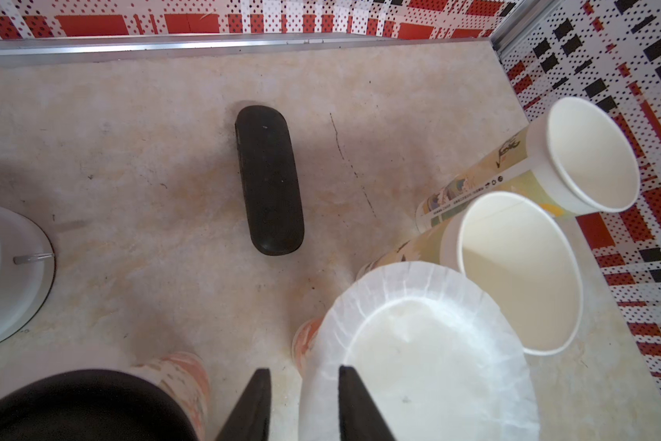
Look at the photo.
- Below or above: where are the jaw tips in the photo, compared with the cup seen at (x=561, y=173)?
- The jaw tips appear below the cup seen at (x=561, y=173) in the photo.
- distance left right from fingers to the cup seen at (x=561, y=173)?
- Probably 18.1 cm to the right.
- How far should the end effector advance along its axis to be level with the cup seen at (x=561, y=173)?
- 11.9 cm forward.
